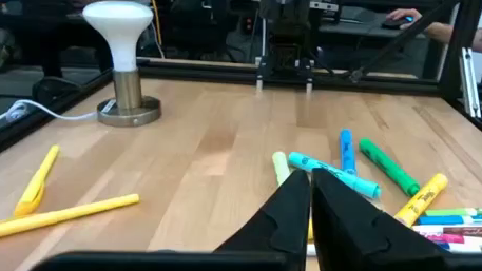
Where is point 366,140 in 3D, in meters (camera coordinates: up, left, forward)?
(-0.008, -0.185, 0.487)

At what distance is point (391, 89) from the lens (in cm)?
73.5

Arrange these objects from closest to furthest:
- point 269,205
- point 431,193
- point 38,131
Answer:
point 269,205 → point 431,193 → point 38,131

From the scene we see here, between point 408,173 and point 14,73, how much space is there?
3.942 m

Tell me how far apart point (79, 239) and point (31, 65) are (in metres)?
3.972

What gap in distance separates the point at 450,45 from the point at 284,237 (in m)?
0.783

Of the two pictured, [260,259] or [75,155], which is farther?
[75,155]

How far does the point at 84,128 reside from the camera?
54.6 centimetres

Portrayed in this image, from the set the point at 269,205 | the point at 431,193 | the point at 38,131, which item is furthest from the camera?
the point at 38,131

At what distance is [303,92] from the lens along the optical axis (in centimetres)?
72.7

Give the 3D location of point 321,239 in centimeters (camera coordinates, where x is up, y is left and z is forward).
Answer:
(-2.7, -2.1, 8.6)

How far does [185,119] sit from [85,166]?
179mm

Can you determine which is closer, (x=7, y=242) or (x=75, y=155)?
(x=7, y=242)

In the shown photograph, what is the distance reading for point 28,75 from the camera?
3.454 meters

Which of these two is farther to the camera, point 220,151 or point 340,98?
point 340,98

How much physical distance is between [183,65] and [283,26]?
26.3 centimetres

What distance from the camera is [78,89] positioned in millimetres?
652

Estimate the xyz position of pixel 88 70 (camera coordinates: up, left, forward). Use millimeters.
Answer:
(495, 1160, 2737)

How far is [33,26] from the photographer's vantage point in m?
2.174

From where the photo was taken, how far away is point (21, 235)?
1.117ft

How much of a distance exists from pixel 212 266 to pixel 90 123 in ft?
1.888

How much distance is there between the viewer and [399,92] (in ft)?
2.413

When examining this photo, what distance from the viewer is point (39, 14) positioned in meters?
2.169
